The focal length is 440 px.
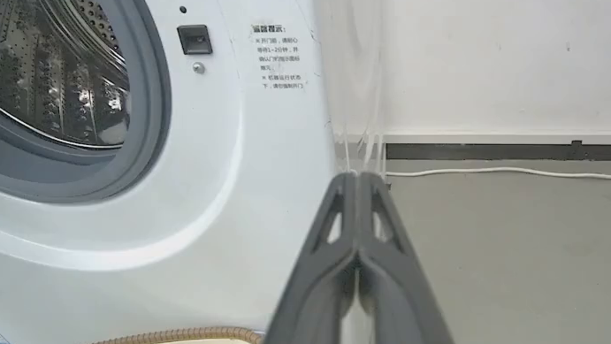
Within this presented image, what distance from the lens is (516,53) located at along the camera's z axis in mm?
764

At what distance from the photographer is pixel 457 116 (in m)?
0.861

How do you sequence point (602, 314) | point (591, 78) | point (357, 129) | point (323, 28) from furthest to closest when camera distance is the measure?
point (591, 78), point (602, 314), point (357, 129), point (323, 28)

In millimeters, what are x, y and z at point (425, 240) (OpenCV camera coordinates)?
(218, 122, 771)

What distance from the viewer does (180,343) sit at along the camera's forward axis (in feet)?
1.700

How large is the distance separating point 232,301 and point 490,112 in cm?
63.6

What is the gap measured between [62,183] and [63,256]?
0.109 meters

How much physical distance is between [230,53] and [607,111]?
79.8cm

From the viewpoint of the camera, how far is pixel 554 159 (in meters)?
0.860

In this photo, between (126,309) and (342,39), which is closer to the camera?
(342,39)

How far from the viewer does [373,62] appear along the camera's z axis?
0.638 meters

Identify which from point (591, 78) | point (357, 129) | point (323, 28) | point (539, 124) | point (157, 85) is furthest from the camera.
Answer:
point (539, 124)

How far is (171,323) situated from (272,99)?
349 mm

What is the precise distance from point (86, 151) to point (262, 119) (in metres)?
0.306

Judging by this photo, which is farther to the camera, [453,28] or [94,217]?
[453,28]

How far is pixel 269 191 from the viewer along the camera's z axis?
1.228 feet

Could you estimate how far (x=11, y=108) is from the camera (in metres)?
0.559

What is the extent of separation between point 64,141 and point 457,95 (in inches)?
26.51

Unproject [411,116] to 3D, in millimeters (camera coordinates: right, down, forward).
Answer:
(221, -120, 884)

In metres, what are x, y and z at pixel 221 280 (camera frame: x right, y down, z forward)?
(-0.088, 0.113, 0.466)

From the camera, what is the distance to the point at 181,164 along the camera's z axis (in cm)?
40.8

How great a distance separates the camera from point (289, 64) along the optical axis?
301 mm

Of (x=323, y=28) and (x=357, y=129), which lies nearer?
(x=323, y=28)
